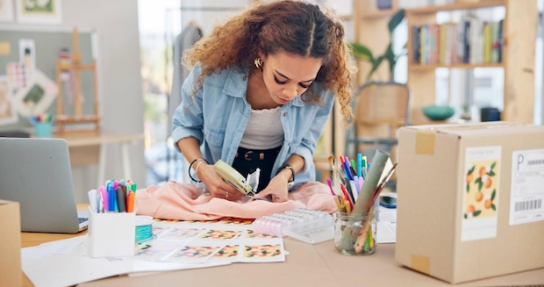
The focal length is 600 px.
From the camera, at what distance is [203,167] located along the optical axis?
1.68m

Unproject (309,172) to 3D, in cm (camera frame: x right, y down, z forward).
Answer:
(11, 9, 185)

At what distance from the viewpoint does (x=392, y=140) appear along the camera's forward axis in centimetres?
406

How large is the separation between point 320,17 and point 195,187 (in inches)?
22.8

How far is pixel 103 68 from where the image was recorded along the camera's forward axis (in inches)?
156

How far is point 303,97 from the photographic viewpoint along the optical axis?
5.91ft

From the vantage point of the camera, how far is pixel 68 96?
12.4ft

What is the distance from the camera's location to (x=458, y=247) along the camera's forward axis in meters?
1.02

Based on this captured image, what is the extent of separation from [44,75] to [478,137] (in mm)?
3243

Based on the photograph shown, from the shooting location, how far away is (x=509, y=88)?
3.55 meters

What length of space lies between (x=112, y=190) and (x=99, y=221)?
0.06 metres

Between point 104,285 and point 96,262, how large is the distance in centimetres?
12

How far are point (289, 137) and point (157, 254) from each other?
73cm

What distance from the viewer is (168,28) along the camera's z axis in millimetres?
3953

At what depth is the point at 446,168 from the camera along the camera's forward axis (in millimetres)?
1017

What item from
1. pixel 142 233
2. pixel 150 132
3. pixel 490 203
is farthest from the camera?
pixel 150 132

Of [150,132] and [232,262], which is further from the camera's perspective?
[150,132]

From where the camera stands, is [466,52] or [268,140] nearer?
[268,140]

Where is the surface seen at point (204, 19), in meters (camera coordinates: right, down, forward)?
(-0.46, -0.85, 4.11)

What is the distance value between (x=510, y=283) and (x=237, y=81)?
100 centimetres

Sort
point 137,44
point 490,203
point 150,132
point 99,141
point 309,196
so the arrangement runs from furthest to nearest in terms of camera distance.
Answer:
1. point 150,132
2. point 137,44
3. point 99,141
4. point 309,196
5. point 490,203

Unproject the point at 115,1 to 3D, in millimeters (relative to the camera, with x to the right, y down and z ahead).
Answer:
(-1033, -937, 3960)

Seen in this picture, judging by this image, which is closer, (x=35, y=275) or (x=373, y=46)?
(x=35, y=275)
